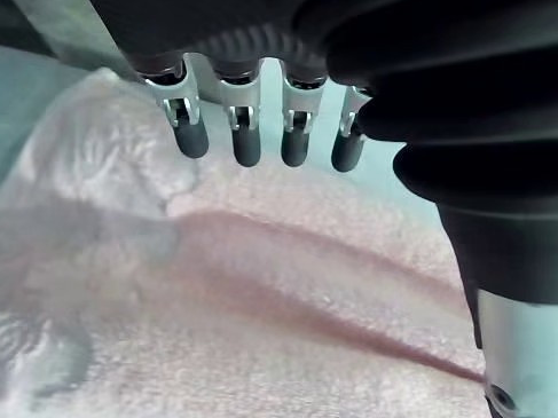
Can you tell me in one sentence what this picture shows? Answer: A black and silver robotic hand with several fingers reaches over a pale, fluffy cloth that looks like a towel.
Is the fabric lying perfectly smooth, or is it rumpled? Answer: Rumpled, with creases
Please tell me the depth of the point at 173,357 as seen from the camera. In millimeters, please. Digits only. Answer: 199
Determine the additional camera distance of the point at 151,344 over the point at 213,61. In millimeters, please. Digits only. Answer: 102
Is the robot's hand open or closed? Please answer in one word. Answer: Open
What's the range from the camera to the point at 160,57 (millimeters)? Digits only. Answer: 94
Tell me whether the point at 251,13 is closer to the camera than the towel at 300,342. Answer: yes
